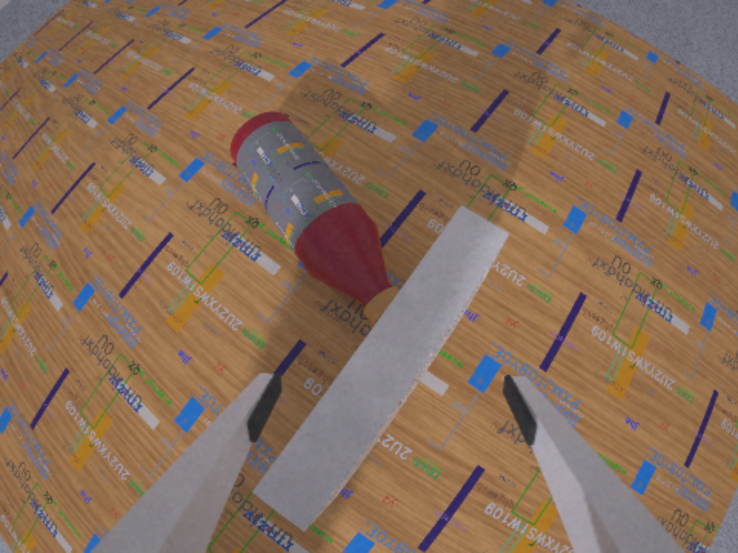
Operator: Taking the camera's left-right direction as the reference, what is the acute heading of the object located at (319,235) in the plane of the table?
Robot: About 55 degrees.
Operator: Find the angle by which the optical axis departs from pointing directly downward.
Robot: About 21 degrees.
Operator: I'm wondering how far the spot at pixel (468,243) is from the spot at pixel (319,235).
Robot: About 0.121 m.
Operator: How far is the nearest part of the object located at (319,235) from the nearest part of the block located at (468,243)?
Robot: About 0.008 m.
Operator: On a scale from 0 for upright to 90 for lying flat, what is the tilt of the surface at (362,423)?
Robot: About 90 degrees.
